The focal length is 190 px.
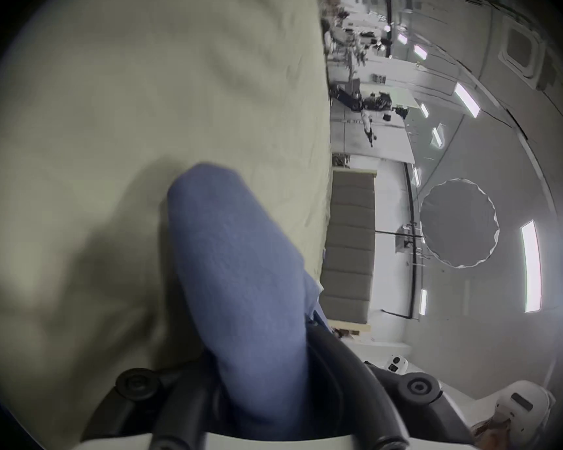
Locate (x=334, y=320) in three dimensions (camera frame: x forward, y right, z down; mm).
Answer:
(1034, 335, 598)

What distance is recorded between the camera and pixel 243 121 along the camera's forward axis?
0.425 ft

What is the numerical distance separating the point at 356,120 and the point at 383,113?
1253mm

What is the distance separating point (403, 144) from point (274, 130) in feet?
11.52

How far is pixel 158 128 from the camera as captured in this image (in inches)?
2.43

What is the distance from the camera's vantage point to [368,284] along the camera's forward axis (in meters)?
1.07

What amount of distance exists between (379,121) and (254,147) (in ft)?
13.02

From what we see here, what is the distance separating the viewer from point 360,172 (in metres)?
1.38

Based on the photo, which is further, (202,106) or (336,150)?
(336,150)

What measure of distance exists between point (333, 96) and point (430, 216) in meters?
2.02

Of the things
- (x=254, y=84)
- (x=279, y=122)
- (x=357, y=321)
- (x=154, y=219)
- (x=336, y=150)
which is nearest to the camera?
(x=154, y=219)

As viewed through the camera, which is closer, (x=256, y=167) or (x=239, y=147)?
(x=239, y=147)

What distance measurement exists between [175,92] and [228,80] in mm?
52

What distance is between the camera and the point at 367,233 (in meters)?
1.18

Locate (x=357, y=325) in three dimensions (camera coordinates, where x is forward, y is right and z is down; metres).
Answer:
(0.997, 0.483, 0.634)

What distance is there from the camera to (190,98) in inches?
2.92

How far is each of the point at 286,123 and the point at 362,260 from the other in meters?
1.10

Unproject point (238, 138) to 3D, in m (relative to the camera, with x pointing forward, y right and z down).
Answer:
(0.129, -0.032, -0.066)

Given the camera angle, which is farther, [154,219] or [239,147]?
[239,147]

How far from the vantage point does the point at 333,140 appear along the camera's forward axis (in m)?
3.00

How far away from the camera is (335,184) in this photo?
1380mm

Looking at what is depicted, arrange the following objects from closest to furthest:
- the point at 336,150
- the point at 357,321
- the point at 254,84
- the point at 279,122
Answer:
the point at 254,84 → the point at 279,122 → the point at 357,321 → the point at 336,150

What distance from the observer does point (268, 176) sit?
198 mm
